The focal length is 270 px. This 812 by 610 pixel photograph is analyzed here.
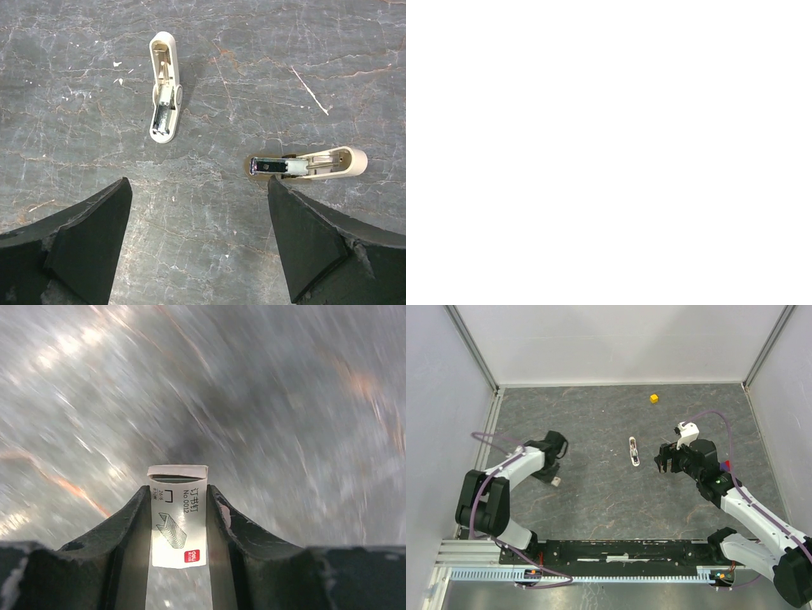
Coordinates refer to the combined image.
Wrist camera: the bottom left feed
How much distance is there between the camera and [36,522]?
0.170 metres

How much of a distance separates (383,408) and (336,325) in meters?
0.059

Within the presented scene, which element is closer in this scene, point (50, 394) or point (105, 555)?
point (105, 555)

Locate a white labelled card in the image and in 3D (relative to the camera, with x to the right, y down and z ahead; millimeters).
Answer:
[178,523], at (-13, 33, 138)

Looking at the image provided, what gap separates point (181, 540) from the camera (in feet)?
0.463

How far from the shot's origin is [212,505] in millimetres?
115

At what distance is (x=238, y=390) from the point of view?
0.154 m

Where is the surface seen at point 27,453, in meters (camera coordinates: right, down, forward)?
(-0.102, -0.002, 0.151)

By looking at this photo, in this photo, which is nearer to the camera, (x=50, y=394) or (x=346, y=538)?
(x=50, y=394)

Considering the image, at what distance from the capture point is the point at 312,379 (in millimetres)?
157

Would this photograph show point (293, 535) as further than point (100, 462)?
Yes

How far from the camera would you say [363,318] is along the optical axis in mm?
148

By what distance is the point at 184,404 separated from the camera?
153mm

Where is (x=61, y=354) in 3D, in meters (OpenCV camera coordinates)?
(-0.072, -0.052, 0.134)

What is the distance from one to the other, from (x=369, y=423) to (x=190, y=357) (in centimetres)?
11.5

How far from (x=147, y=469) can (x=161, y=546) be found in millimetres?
47

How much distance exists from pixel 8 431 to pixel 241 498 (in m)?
0.145

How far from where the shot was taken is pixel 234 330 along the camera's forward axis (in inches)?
5.56
